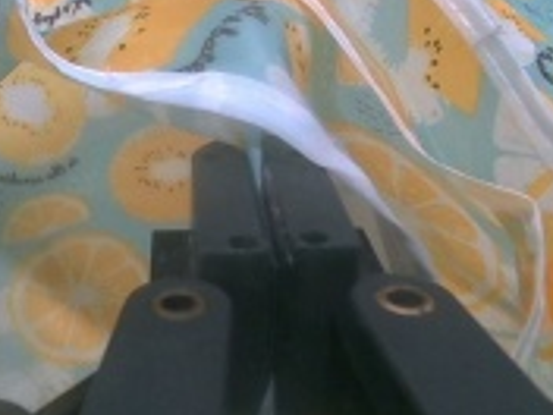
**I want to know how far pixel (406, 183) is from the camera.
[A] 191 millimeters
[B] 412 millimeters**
A

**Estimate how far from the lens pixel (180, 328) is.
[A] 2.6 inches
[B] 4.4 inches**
A

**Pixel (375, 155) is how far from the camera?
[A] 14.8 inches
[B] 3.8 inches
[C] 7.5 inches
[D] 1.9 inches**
C

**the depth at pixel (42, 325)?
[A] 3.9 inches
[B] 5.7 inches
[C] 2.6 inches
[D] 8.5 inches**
D

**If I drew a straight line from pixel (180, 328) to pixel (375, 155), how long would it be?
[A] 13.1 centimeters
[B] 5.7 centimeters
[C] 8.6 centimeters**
A

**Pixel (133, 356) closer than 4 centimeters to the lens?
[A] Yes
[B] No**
B

